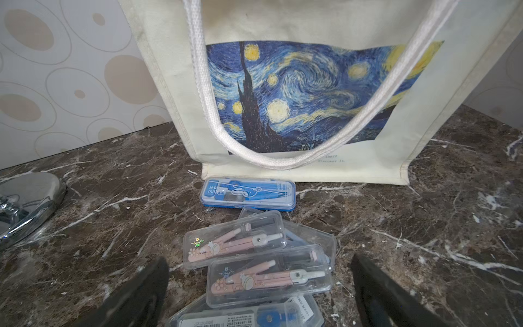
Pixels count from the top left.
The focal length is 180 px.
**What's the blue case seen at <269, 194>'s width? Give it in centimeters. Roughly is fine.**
5 cm, roughly.

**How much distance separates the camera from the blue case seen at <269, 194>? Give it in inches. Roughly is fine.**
Roughly 12 in.

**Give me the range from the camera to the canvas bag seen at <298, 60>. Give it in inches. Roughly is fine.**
Depth: 8 in.

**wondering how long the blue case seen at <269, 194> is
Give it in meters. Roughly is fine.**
About 0.16 m.

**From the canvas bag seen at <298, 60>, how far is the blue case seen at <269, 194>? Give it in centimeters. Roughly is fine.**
roughly 18 cm

